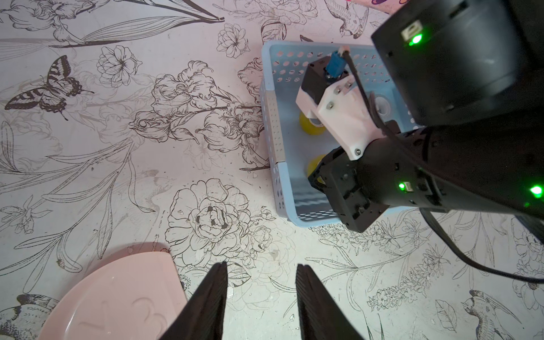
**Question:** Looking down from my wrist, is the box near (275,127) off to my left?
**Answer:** no

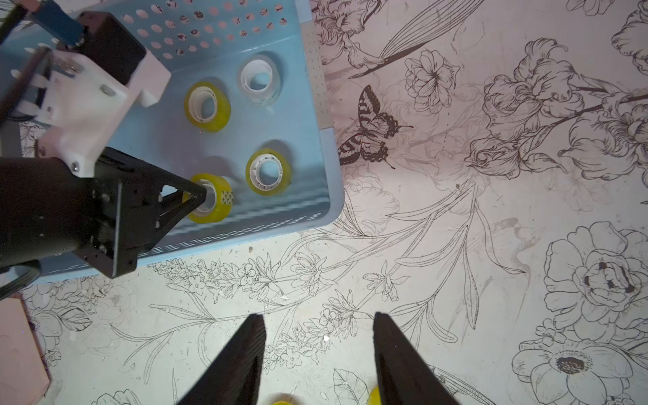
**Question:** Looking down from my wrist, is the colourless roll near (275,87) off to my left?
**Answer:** yes

